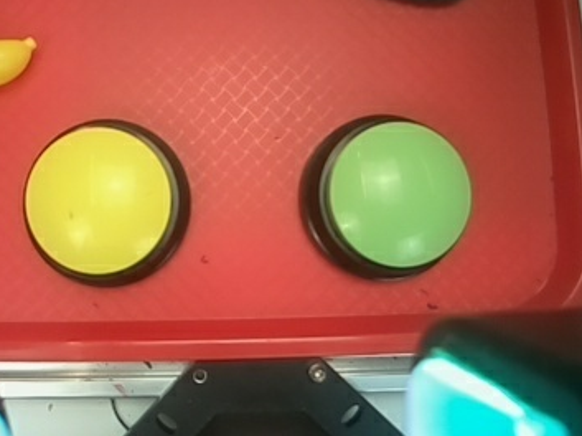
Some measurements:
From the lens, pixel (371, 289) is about 30 cm away.
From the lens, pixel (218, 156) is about 29 cm away.
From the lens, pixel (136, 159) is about 25 cm away.
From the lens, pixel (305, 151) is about 30 cm away.
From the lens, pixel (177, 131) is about 29 cm away.
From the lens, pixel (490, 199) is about 31 cm away.
